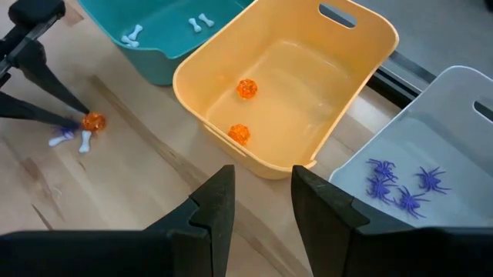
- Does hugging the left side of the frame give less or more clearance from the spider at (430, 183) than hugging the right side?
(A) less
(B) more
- B
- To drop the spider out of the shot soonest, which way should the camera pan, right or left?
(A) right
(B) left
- B
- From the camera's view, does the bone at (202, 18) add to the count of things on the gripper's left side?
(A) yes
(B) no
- A
